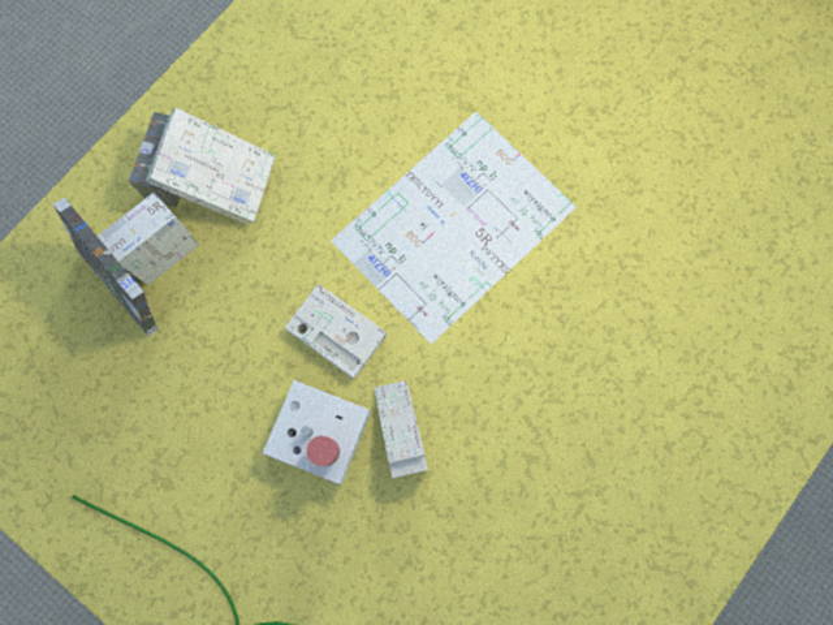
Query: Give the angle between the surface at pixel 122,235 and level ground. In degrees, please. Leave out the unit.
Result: 0
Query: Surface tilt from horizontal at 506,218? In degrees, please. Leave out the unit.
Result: 0
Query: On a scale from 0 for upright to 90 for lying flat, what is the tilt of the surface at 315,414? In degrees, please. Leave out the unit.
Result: 90
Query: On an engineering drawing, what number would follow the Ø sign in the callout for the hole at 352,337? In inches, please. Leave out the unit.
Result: 0.7
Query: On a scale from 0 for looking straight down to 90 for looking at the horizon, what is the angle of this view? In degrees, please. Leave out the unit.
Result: 12
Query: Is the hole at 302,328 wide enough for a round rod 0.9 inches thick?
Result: Nope
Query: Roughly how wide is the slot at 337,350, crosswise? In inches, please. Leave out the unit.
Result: 0.7
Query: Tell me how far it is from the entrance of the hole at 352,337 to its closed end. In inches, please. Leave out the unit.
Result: 0.4
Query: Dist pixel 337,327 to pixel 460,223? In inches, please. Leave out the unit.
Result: 9.4
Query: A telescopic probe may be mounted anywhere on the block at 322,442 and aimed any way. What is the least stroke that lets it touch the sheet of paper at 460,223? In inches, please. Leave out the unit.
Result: 5.0
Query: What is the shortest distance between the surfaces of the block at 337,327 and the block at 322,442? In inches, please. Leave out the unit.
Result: 1.3
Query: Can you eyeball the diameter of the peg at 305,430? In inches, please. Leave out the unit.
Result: 0.5
